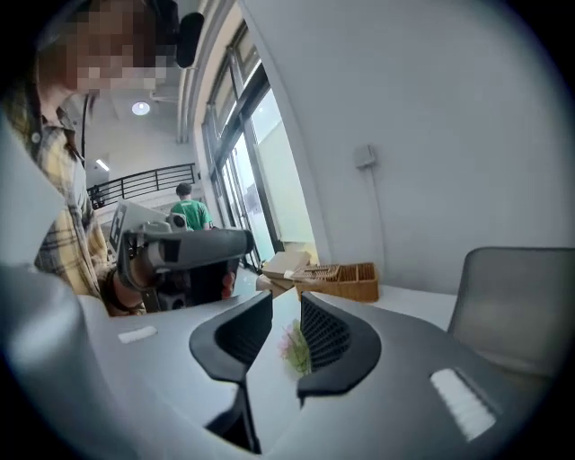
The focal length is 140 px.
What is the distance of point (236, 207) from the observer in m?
2.418

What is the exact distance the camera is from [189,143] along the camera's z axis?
4075 mm

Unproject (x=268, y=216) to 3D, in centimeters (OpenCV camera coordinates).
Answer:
(-23.8, -12.2, 169.1)

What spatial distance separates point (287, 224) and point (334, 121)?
1.128 meters

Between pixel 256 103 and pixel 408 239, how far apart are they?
2.010 metres

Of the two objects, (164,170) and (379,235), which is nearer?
(379,235)

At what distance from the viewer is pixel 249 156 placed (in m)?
1.614

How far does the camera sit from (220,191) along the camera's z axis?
3.372 m

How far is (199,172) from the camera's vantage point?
11.495ft

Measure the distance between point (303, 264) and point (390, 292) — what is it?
0.440m

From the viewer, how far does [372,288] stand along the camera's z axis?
14.86 inches

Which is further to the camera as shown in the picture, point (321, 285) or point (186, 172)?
point (186, 172)

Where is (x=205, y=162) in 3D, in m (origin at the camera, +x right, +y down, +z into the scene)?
(-2.487, -1.937, 3.552)

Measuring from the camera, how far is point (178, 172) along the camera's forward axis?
3.923 metres

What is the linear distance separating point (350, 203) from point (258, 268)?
7.545ft

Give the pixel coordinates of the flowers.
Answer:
(295, 346)

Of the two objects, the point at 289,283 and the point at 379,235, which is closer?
the point at 379,235

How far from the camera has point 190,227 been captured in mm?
1485
